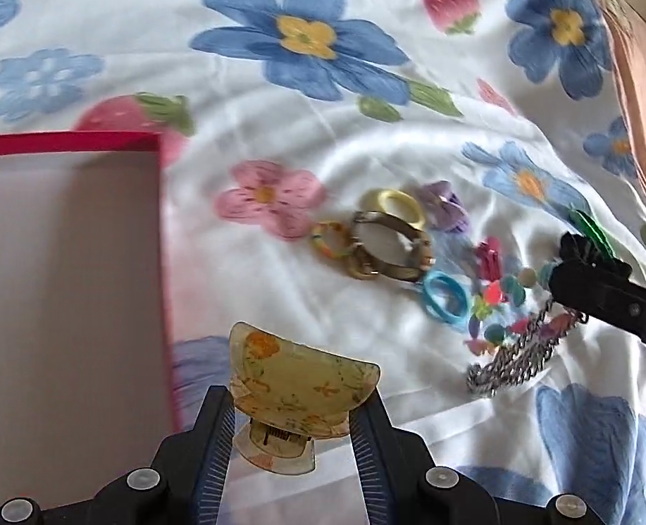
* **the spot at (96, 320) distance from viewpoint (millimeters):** 190
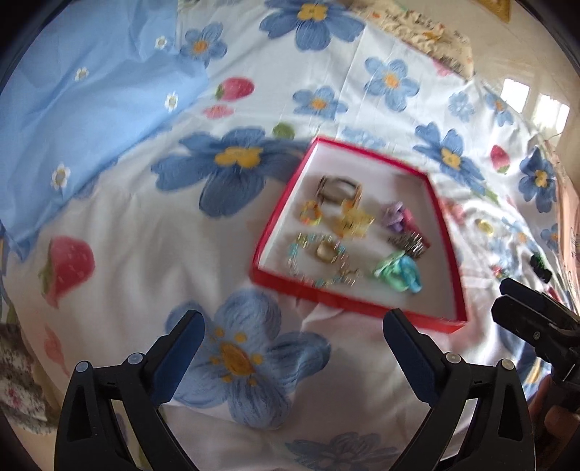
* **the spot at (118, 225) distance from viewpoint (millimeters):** 217
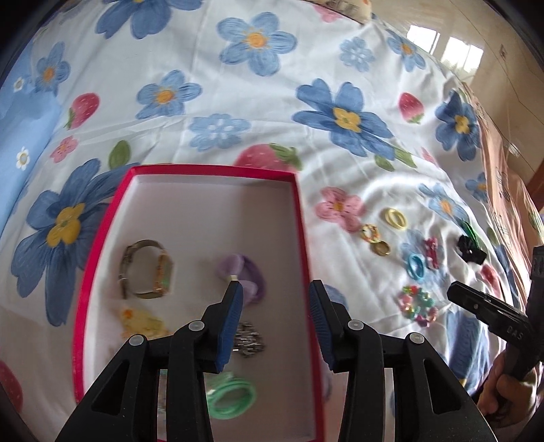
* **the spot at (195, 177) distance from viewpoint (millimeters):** 239
